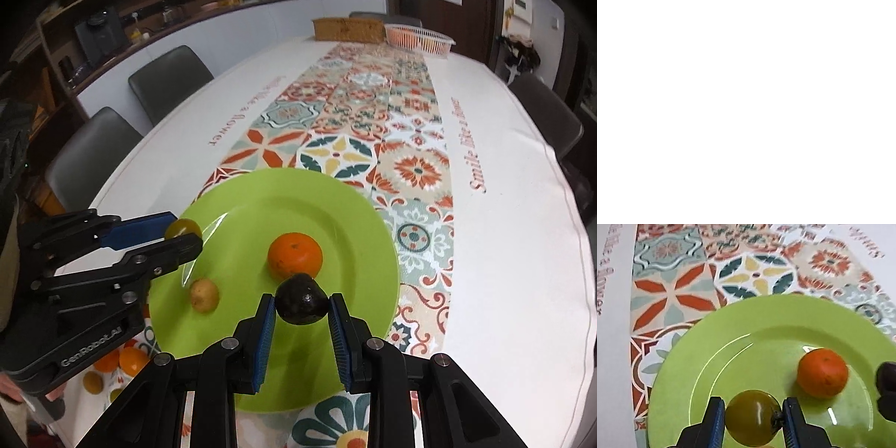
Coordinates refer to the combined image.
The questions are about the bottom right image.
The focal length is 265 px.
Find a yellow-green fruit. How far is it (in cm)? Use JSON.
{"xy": [751, 418], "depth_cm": 11.1}
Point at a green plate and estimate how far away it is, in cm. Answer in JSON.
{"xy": [687, 389], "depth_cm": 19.9}
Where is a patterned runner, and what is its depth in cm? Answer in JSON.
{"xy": [712, 226], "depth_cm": 36.7}
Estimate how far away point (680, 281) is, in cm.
29.6
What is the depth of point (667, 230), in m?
0.368
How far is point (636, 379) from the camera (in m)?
0.221
